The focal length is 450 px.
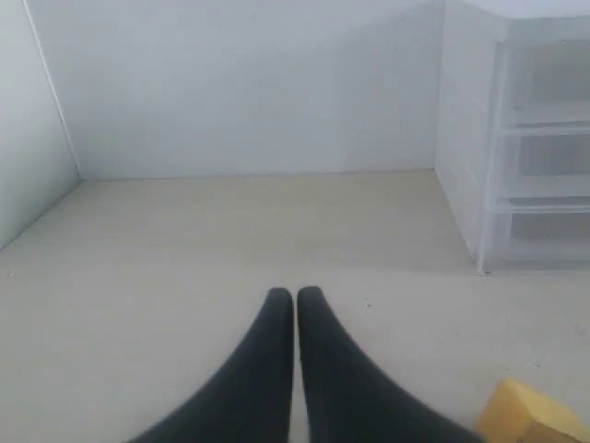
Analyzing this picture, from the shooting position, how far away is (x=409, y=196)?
0.594 metres

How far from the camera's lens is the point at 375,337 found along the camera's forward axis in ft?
1.221

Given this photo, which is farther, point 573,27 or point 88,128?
point 88,128

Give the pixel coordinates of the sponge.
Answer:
(531,418)

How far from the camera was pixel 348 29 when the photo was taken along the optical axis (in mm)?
582

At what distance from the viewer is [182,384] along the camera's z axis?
344 millimetres

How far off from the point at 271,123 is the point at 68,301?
0.348 metres

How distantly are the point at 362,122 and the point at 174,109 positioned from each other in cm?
27.1

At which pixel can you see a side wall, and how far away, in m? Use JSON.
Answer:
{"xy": [23, 139], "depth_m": 0.607}

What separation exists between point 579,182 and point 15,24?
2.216 feet

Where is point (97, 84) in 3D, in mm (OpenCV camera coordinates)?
(-281, -167, 657)

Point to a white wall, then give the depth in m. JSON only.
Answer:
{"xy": [241, 84], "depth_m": 0.632}

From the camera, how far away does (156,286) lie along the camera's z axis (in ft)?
1.507

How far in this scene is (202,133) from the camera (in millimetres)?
674

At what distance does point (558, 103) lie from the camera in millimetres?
380

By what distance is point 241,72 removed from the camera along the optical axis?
624 mm

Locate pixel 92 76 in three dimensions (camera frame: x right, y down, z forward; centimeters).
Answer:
(-28.6, -17.8, 65.2)

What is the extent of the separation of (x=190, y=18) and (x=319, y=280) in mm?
387

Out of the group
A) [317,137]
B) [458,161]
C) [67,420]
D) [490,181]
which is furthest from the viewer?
[317,137]

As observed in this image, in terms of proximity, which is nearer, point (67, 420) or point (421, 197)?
point (67, 420)
